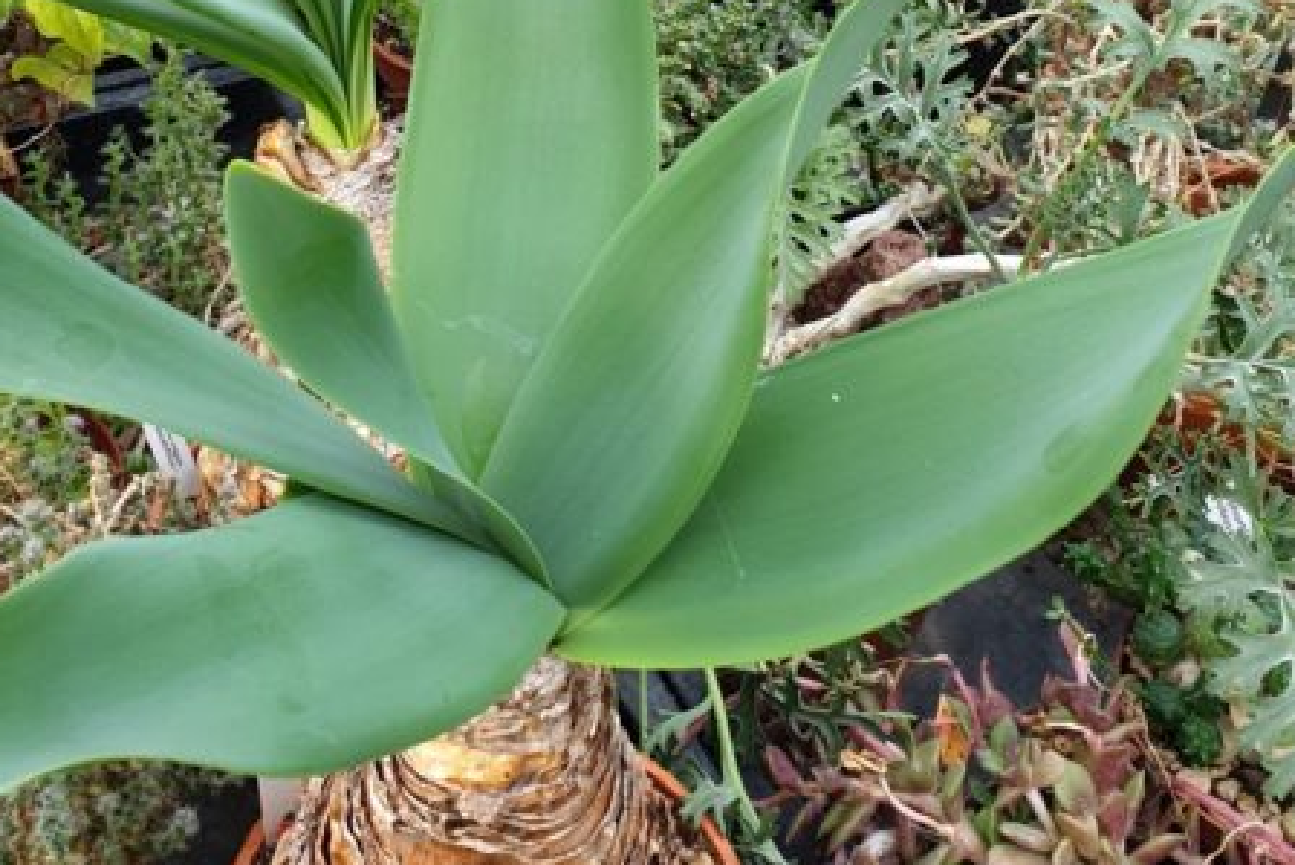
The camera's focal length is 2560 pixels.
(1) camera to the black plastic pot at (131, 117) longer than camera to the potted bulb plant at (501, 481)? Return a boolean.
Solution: True
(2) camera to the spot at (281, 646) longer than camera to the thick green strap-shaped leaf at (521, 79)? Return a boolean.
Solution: False
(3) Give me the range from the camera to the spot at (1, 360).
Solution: 663 mm, roughly.
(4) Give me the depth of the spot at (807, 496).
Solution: Roughly 669 mm.
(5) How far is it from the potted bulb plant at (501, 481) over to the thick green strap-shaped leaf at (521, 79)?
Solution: My estimate is 122 mm.
